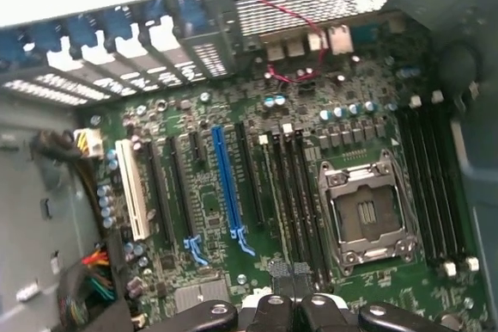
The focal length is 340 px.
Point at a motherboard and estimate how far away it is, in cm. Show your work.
Location: (238, 177)
Endpoints: (123, 241), (458, 174)
Span in the image = √((458 − 123)² + (241 − 174)²) = 342 px
Physical span ≈ 30.6 cm
Depth = focal length × physical span ÷ span in the image = 340 × 30.6 ÷ 342 = 30.4 cm
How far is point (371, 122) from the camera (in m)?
0.306
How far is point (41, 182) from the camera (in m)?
0.242
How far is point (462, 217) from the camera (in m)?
0.305
